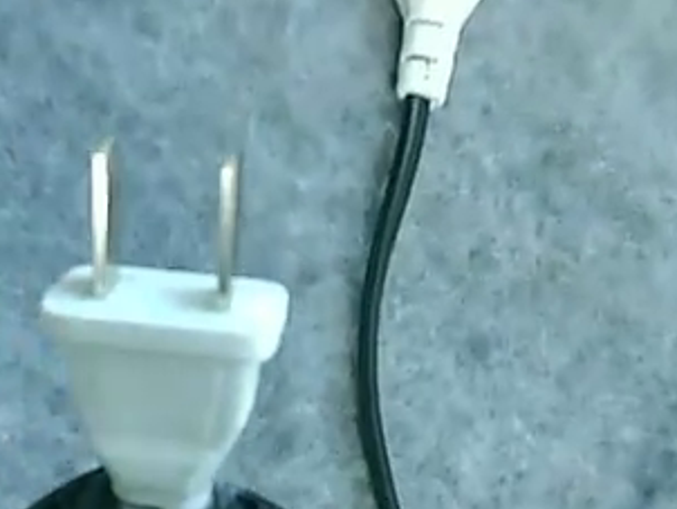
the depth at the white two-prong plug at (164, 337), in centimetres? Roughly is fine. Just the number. 10
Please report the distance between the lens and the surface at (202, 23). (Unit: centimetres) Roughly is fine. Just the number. 19
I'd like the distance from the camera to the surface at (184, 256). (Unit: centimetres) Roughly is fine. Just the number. 18
